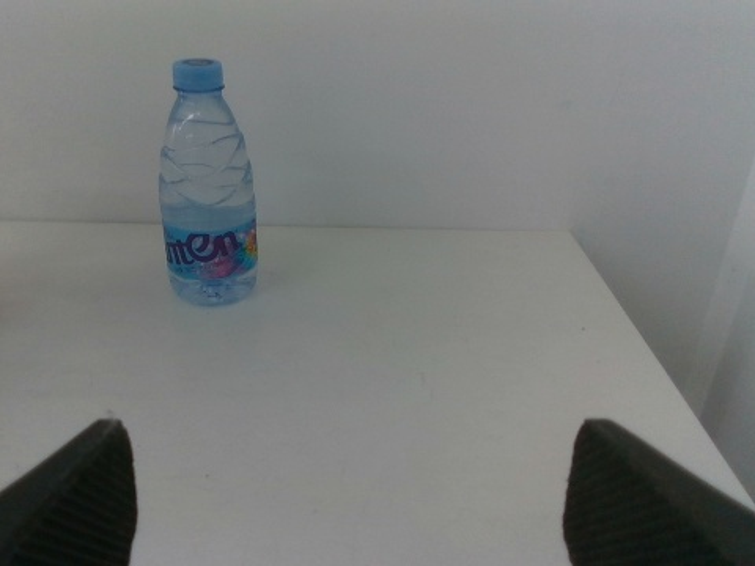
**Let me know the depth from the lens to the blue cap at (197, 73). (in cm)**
The depth is 46.0 centimeters.

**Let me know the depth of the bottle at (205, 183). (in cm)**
The depth is 47.8 centimeters.

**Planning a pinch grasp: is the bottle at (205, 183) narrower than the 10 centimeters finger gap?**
yes

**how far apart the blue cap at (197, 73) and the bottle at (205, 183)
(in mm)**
71 millimeters or so.

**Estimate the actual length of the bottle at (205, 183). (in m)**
I'd guess 0.170 meters.

